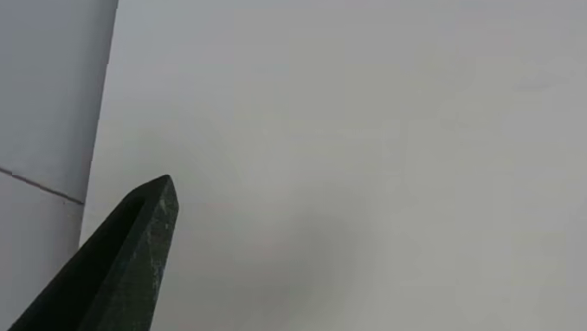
Is pixel [48, 311] nearer the camera than pixel [341, 296], or is it the reverse? Between pixel [48, 311] and pixel [341, 296], the lens is nearest to pixel [48, 311].
distance from pixel [341, 296] to pixel [3, 108]? The direct distance between pixel [341, 296] and pixel [3, 108] works out to 21.2 centimeters.
Does pixel [91, 71] lie farther from the camera than pixel [553, 100]? Yes
How far away from the viewer does pixel [3, 108] sit? The camera is separated from pixel [3, 108] by 32.3 centimeters.
the depth at pixel [450, 321]? Pixel [450, 321] lies at roughly 28.0 centimeters from the camera.
